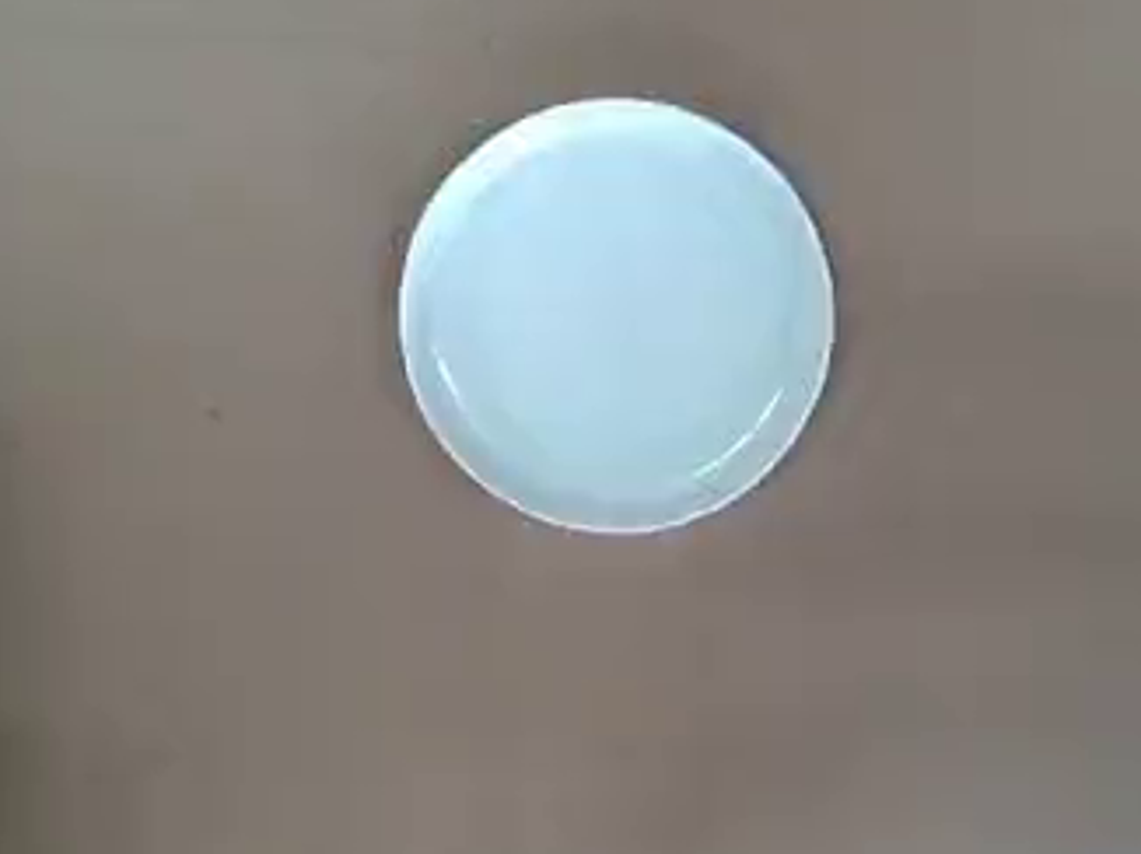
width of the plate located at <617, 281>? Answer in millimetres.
184 millimetres

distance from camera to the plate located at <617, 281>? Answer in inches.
22.9 inches

